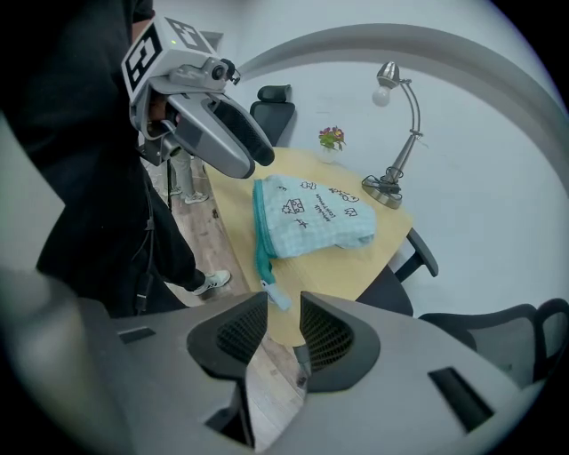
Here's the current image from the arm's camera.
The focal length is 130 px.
how far is it the point at (362, 276) to the pouch at (311, 211)
Give it in millimeters. Reply in plain English. It may not be in the frame, in which case answer none.
Straight line: 118 mm.
Give me the depth of the point at (379, 233). Give it in millimeters. Reply in plain English.
The depth is 252 mm.
